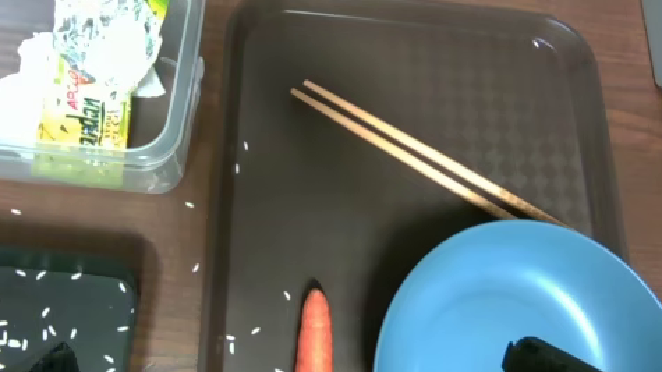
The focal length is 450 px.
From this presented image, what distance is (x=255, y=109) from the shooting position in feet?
1.098

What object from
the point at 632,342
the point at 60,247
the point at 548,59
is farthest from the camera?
the point at 548,59

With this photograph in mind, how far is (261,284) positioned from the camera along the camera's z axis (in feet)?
0.980

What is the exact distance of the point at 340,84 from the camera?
35.4 cm

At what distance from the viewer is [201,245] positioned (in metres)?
0.301

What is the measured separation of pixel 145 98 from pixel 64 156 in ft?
0.365

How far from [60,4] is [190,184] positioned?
0.441ft

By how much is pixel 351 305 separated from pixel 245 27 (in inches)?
8.83

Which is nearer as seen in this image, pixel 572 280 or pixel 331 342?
pixel 331 342

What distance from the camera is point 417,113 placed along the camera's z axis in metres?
0.360

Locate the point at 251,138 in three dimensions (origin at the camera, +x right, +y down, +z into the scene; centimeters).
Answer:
(-5.8, -3.4, 32.7)

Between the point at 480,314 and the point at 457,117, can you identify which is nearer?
the point at 480,314

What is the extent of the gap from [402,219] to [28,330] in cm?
25.7

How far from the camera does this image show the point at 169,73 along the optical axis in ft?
1.058

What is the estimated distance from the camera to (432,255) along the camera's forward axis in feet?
0.924

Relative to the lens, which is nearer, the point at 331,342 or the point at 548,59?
the point at 331,342

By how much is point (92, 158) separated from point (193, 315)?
126mm

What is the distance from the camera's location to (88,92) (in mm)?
286

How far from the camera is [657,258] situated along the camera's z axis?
366 millimetres

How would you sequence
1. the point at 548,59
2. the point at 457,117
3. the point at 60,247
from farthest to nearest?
1. the point at 548,59
2. the point at 457,117
3. the point at 60,247

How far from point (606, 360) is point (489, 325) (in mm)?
81

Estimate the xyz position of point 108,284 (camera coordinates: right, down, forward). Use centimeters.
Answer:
(-14.4, 6.4, 27.8)

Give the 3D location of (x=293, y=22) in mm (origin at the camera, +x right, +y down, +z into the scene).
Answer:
(-31, -129, 362)
